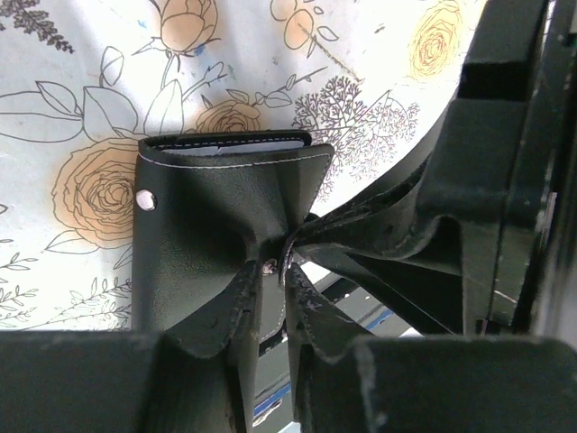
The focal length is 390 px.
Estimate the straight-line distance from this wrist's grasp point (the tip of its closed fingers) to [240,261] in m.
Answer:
0.013

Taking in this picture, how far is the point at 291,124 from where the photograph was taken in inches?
5.93

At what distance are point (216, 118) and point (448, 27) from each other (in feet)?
0.381

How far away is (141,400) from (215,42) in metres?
0.109

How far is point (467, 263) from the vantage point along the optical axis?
70 mm

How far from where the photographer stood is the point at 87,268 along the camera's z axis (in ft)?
0.434

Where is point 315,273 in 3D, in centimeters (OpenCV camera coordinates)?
(1.5, 3.3, 22.1)

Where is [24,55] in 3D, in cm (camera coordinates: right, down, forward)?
(-6.3, -3.9, 9.1)

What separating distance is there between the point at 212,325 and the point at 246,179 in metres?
0.059

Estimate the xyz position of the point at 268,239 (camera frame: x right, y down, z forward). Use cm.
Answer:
(-0.8, 0.9, 15.5)

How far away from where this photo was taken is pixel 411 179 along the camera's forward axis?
0.347 ft

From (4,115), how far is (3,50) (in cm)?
1.6

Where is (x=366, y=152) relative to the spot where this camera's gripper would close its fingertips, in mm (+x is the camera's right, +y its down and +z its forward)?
(44, -51, 39)

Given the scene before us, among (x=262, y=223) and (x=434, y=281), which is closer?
(x=434, y=281)

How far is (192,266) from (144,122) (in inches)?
2.07

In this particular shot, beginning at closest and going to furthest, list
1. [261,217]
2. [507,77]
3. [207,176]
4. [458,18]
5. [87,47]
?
[507,77] < [87,47] < [207,176] < [261,217] < [458,18]

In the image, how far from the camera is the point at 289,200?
5.91 inches

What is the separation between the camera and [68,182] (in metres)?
0.113

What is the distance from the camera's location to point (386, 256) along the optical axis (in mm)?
98

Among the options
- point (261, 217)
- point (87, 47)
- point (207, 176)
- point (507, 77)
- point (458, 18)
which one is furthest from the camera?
point (458, 18)

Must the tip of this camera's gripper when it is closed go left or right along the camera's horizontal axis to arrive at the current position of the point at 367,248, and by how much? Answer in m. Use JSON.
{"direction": "right", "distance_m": 0.029}

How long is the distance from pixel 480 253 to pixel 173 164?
84 millimetres

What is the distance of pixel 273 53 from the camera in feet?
0.426

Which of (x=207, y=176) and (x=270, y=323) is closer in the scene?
(x=207, y=176)

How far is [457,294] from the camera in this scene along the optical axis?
118 mm

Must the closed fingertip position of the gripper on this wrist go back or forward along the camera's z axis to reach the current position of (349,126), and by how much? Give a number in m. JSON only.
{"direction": "forward", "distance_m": 0.022}

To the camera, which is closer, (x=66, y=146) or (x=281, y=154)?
(x=66, y=146)
